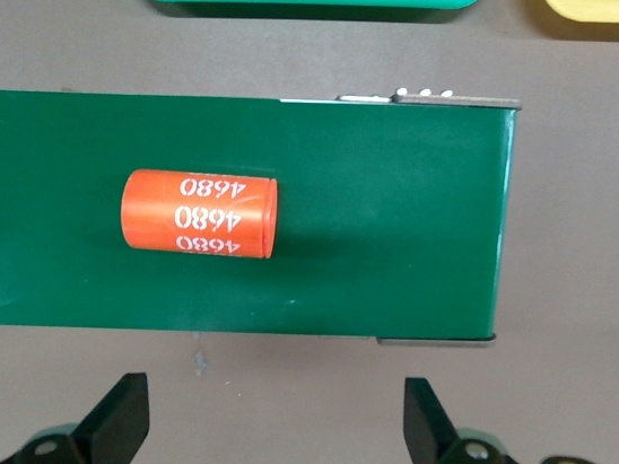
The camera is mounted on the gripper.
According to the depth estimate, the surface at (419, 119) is 26.4 cm from the camera.
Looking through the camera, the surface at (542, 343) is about 36.5 cm away.
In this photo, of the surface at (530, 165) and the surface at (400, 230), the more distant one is the surface at (530, 165).
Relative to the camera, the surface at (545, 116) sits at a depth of 33.1 cm.
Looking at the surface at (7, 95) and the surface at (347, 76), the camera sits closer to the surface at (7, 95).
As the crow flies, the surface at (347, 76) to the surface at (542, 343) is 27.2 cm.
